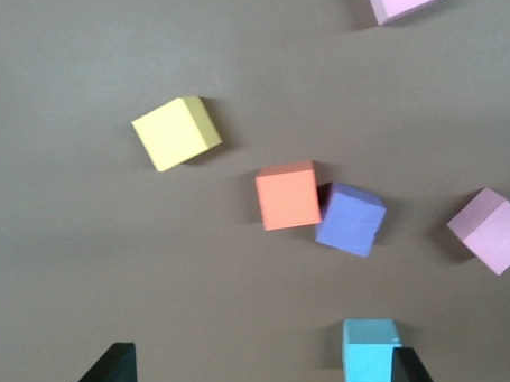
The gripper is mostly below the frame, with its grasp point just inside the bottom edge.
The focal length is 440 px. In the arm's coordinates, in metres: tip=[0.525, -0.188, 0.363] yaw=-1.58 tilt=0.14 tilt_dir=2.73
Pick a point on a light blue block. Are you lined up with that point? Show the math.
Light blue block: at (371, 339)
Going straight down, the gripper lands at: (298, 199)
Error right in the image ≈ 0.084 m
Error up in the image ≈ -0.177 m
Image right, in the arm's axes = (cos(yaw), sin(yaw)) = (cos(-1.58), sin(-1.58)) = (-0.009, -1.000)
Image up, in the arm's axes = (-sin(yaw), cos(yaw)) = (1.000, -0.009)
Move = error right × image right + error up × image up = 0.084 × (-0.009, -1.000) + (-0.177) × (1.000, -0.009) = (-0.178, -0.082) m
New position = tip + move = (0.525, -0.188) + (-0.178, -0.082) = (0.347, -0.270) m
Distance to move = √((-0.178)² + (-0.082)²) = 0.196 m
Lined up (within 0.02 m)? 0.196 ≥ 0.02, so no
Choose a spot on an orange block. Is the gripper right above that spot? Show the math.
Orange block: at (286, 188)
Going straight down, the gripper lands at: (298, 199)
Error right in the image ≈ -0.012 m
Error up in the image ≈ 0.013 m
Image right, in the arm's axes = (cos(yaw), sin(yaw)) = (cos(-1.58), sin(-1.58)) = (-0.009, -1.000)
Image up, in the arm's axes = (-sin(yaw), cos(yaw)) = (1.000, -0.009)
Move = error right × image right + error up × image up = -0.012 × (-0.009, -1.000) + 0.013 × (1.000, -0.009) = (0.013, 0.012) m
New position = tip + move = (0.525, -0.188) + (0.013, 0.012) = (0.538, -0.176) m
Distance to move = √(0.013² + 0.012²) = 0.018 m
Lined up (within 0.02 m)? 0.018 < 0.02, so yes
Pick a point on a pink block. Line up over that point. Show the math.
Pink block: at (491, 227)
Going straight down, the gripper lands at: (298, 199)
Error right in the image ≈ 0.206 m
Error up in the image ≈ -0.032 m
Image right, in the arm's axes = (cos(yaw), sin(yaw)) = (cos(-1.58), sin(-1.58)) = (-0.009, -1.000)
Image up, in the arm's axes = (-sin(yaw), cos(yaw)) = (1.000, -0.009)
Move = error right × image right + error up × image up = 0.206 × (-0.009, -1.000) + (-0.032) × (1.000, -0.009) = (-0.034, -0.206) m
New position = tip + move = (0.525, -0.188) + (-0.034, -0.206) = (0.491, -0.394) m
Distance to move = √((-0.034)² + (-0.206)²) = 0.209 m
Lined up to begin with (within 0.02 m)? 0.209 ≥ 0.02, so no
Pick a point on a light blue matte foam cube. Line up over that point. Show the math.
Light blue matte foam cube: at (353, 212)
Going straight down, the gripper lands at: (298, 199)
Error right in the image ≈ 0.059 m
Error up in the image ≈ -0.014 m
Image right, in the arm's axes = (cos(yaw), sin(yaw)) = (cos(-1.58), sin(-1.58)) = (-0.009, -1.000)
Image up, in the arm's axes = (-sin(yaw), cos(yaw)) = (1.000, -0.009)
Move = error right × image right + error up × image up = 0.059 × (-0.009, -1.000) + (-0.014) × (1.000, -0.009) = (-0.015, -0.059) m
New position = tip + move = (0.525, -0.188) + (-0.015, -0.059) = (0.510, -0.247) m
Distance to move = √((-0.015)² + (-0.059)²) = 0.061 m
Lined up to begin with (within 0.02 m)? 0.061 ≥ 0.02, so no
